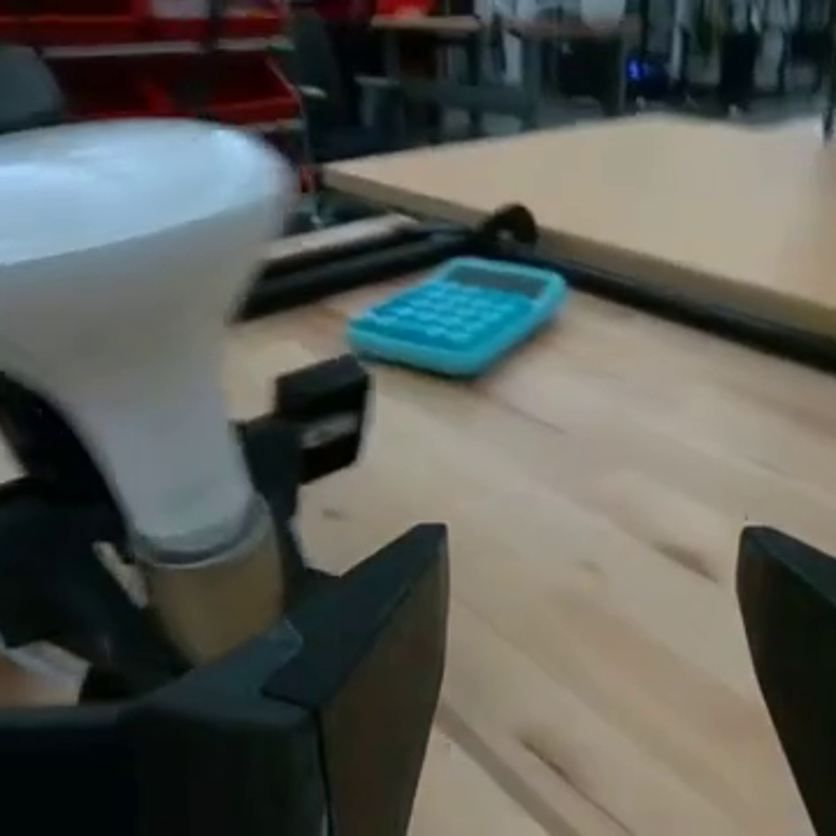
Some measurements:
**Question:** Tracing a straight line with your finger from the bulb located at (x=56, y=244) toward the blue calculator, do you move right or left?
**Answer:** Right.

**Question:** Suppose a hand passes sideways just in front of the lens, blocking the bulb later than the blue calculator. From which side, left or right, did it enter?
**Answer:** Right.

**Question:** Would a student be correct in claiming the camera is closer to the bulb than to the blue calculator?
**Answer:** Yes.

